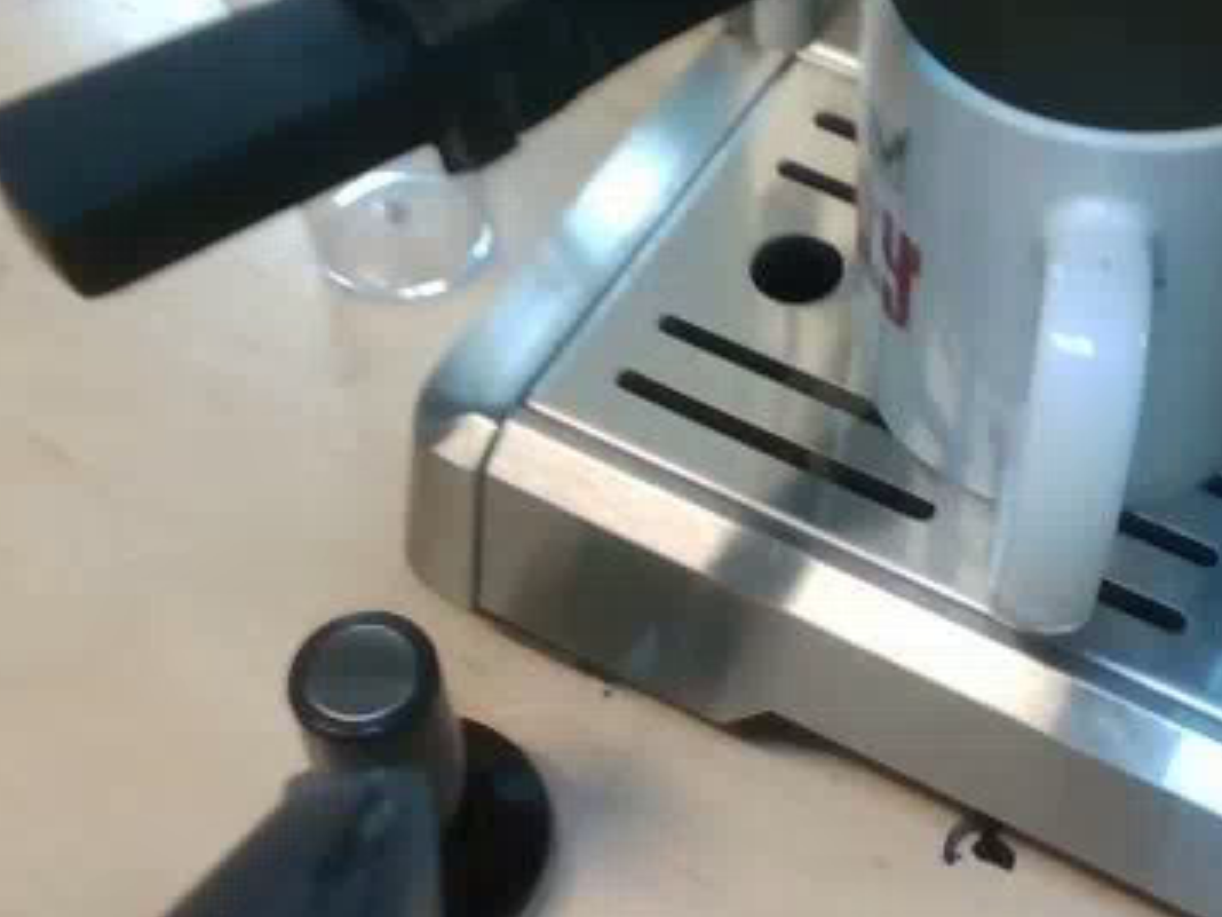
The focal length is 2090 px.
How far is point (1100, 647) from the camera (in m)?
0.359
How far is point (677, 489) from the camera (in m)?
0.377
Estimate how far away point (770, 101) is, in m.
0.438
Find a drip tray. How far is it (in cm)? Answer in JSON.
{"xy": [664, 479], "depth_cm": 37.9}
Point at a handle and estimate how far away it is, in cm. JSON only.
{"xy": [1065, 475], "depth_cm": 29.8}
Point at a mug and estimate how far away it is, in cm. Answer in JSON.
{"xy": [1113, 125], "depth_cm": 30.4}
